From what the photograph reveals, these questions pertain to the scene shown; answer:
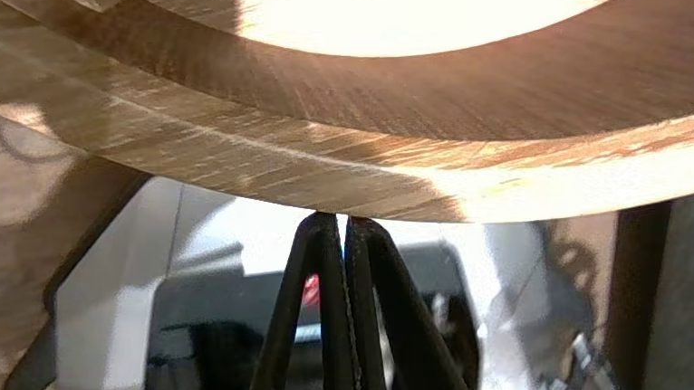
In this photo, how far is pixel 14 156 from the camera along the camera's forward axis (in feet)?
2.160

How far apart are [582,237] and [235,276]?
54.8 cm

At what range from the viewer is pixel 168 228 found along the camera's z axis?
1.547ft

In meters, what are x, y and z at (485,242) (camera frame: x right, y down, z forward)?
(0.121, 0.044, 0.543)

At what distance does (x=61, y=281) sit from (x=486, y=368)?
0.407 meters

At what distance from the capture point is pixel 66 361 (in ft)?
1.637

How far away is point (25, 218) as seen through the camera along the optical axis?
0.685 metres

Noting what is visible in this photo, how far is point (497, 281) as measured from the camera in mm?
560

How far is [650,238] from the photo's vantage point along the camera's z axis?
2.744 ft

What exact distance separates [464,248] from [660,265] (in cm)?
42.2

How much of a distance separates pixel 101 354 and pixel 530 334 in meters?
0.405

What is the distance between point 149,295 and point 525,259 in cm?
33.9

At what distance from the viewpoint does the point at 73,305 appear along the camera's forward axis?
19.06 inches

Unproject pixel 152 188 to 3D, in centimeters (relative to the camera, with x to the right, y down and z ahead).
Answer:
(-15.3, -0.5, 45.8)

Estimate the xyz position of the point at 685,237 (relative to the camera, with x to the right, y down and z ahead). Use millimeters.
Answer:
(390, 52, 726)

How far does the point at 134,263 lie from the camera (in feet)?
1.564

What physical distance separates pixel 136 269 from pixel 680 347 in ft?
2.158

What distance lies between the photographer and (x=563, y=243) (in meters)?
0.850
